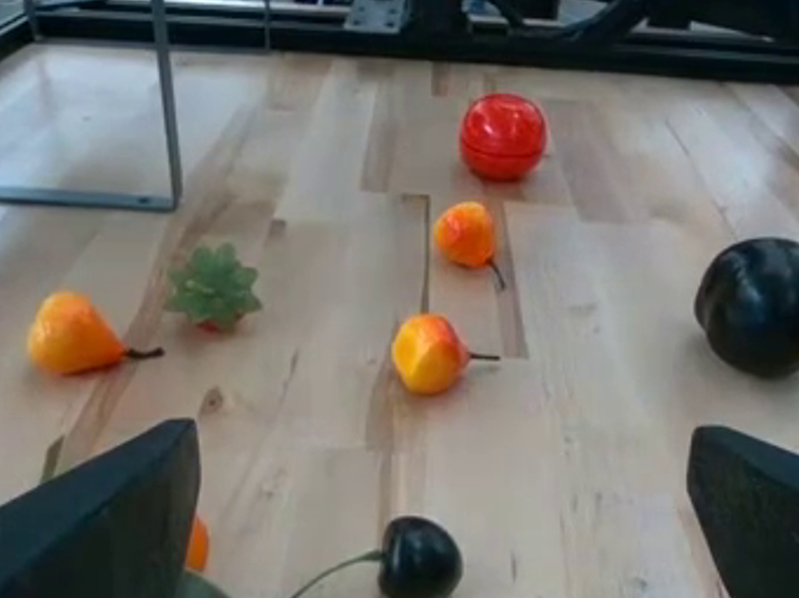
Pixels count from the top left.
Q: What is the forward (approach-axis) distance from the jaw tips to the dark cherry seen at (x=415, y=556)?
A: 8.3 cm or so.
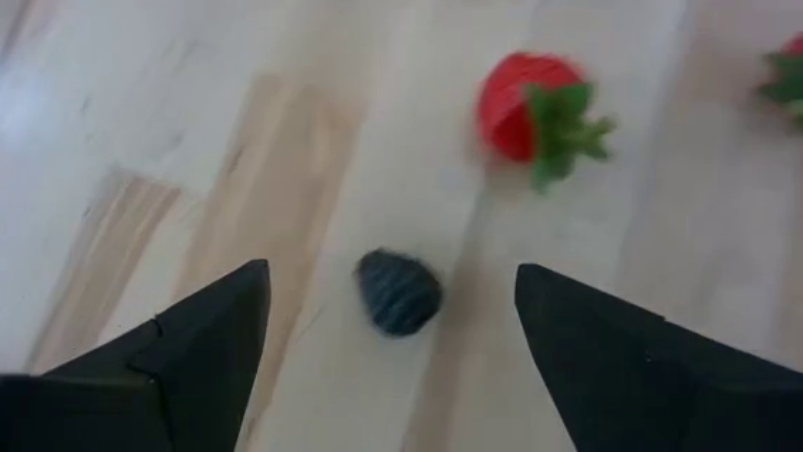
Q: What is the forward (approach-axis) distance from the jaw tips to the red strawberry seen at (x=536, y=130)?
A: 3.1 cm or so.
